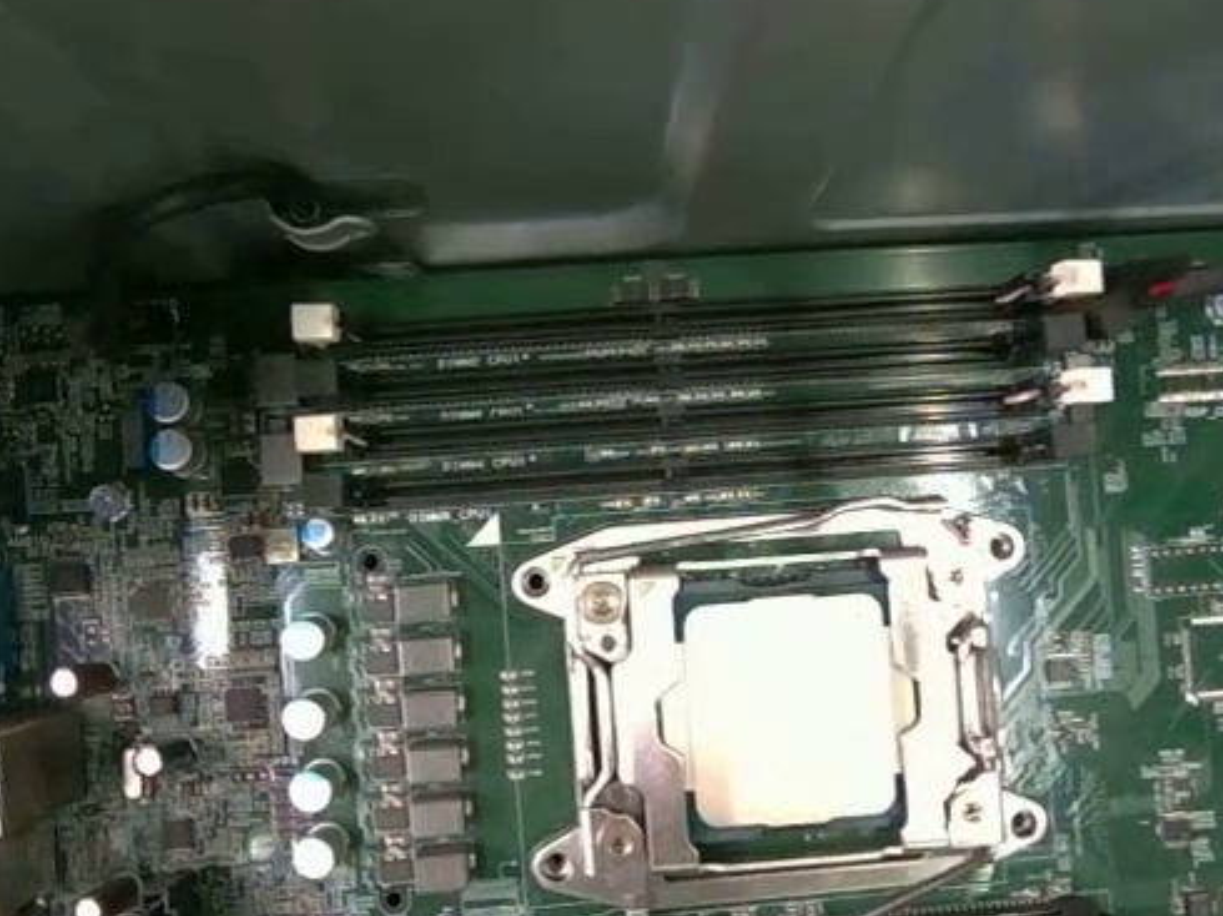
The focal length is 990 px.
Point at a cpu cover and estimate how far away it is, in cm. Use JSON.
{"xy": [625, 735], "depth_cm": 18.9}
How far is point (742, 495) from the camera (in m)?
0.20
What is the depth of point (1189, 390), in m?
0.20
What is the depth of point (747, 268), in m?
0.20
